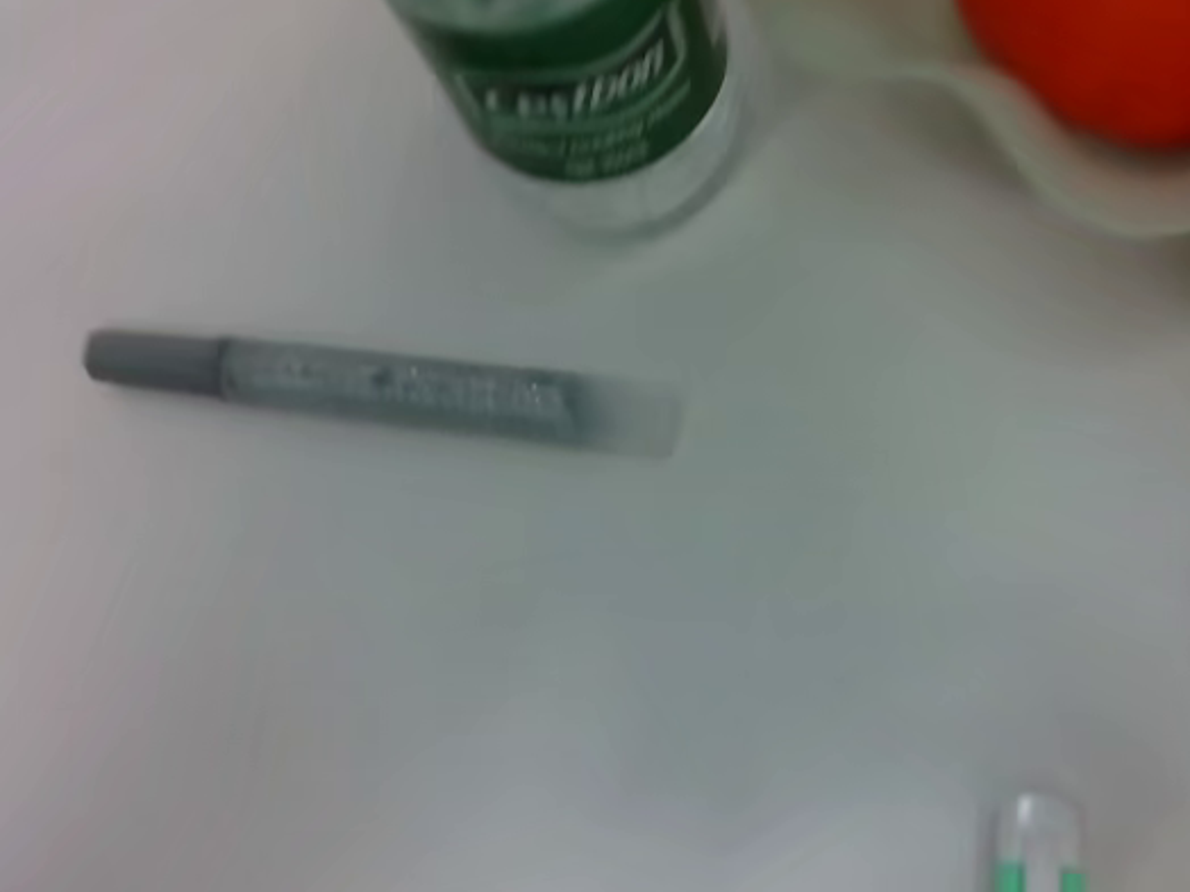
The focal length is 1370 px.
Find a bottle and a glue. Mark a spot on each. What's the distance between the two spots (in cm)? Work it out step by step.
Bottle: at (602, 55), depth ≈ 24.3 cm
Glue: at (387, 384), depth ≈ 29.4 cm
Difference in the image plane ≈ 7.5 cm
Depth difference = 29.4 − 24.3 = 5.1 cm
Total distance = √(difference in the image plane² + depth difference²) = √(7.5² + 5.1²) = 9.1 cm
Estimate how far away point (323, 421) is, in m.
0.303
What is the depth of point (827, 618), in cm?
27.5
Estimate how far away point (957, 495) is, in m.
0.280
